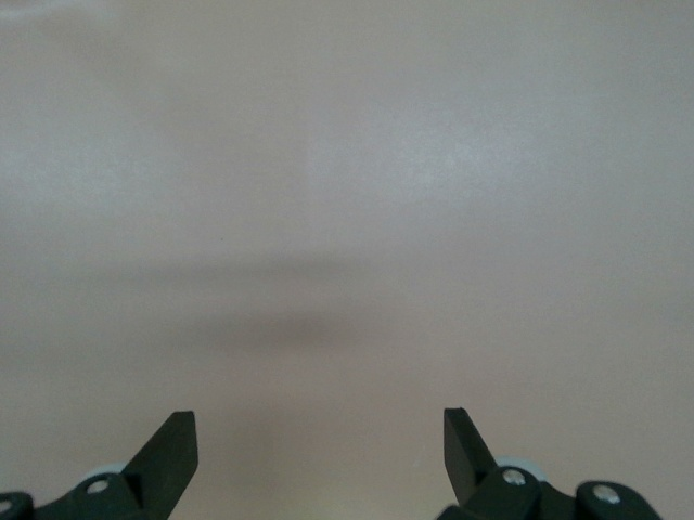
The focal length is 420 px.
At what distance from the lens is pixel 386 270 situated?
1.997 ft

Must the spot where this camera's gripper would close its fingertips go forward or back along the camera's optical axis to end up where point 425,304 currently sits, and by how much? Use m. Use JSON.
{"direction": "forward", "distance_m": 0.449}

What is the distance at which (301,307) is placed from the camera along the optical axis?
0.62 metres

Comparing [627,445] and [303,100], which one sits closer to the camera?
[303,100]

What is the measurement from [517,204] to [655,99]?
0.22m

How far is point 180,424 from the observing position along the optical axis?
0.14 m

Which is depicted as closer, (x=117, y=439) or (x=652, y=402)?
(x=652, y=402)

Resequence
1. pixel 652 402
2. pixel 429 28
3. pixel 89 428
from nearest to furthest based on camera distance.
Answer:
1. pixel 429 28
2. pixel 652 402
3. pixel 89 428

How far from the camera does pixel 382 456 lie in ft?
2.13

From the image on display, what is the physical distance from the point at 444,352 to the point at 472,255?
0.492ft

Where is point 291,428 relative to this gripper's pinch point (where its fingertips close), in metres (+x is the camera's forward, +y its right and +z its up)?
(0.487, -0.080, -0.200)

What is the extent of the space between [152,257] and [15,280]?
0.22 metres

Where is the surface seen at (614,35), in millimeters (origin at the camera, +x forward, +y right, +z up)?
(548, 349, 299)

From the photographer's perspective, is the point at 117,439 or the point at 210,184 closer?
the point at 210,184

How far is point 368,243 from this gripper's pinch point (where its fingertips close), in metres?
0.45

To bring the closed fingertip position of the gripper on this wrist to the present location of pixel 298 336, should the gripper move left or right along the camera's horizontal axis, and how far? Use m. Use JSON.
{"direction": "left", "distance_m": 0.065}

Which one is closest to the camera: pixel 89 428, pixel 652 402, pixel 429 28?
pixel 429 28

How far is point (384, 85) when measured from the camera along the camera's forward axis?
0.57 metres

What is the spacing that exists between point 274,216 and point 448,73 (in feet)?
1.02

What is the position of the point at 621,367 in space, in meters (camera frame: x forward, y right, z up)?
(0.610, 0.399, -0.156)

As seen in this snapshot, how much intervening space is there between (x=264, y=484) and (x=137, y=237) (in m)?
0.43

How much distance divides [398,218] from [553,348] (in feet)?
0.97

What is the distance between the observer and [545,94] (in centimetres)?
56.4

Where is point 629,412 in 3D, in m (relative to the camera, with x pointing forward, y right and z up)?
(0.618, 0.416, -0.224)

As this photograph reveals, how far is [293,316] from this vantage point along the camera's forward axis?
2.054 feet

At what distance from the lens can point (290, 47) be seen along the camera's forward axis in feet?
1.88

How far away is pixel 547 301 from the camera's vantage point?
1.975 feet
